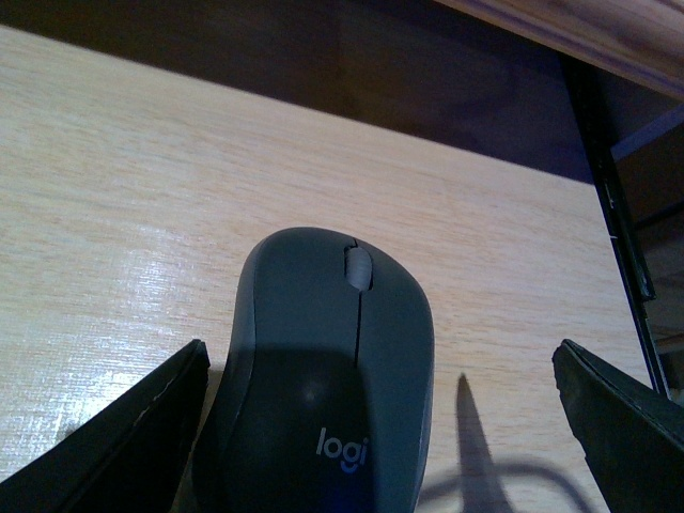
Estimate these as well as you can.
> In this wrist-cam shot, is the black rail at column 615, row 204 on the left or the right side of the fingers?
right
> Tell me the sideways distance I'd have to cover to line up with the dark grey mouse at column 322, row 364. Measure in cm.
left 1.2
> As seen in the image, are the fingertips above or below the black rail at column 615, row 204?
below
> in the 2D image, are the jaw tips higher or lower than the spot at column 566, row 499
higher
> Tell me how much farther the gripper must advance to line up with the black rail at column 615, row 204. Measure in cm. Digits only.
12.6
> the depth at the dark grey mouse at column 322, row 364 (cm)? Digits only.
9.2
